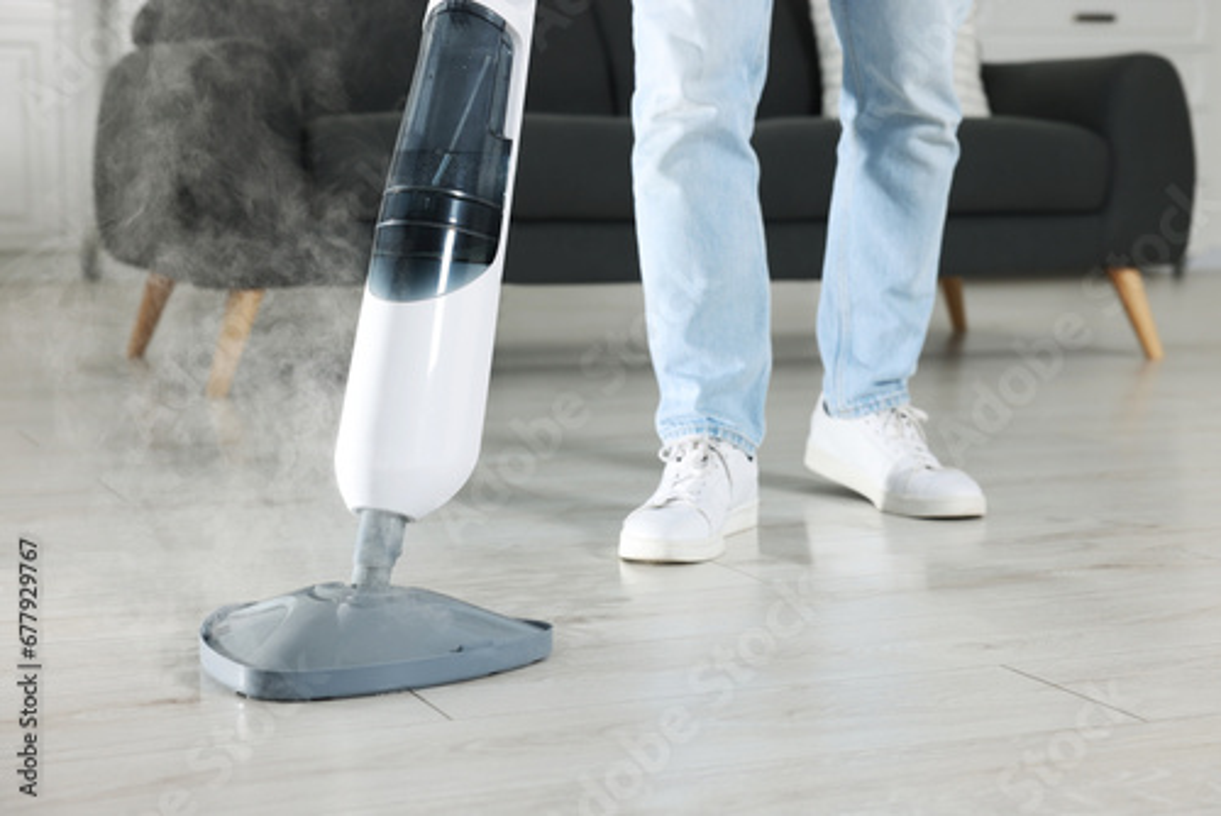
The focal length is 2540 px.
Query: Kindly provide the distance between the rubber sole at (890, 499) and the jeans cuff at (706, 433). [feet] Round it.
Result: 1 foot
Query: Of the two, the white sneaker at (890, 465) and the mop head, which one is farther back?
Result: the white sneaker
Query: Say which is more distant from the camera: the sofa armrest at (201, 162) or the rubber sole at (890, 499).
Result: the sofa armrest
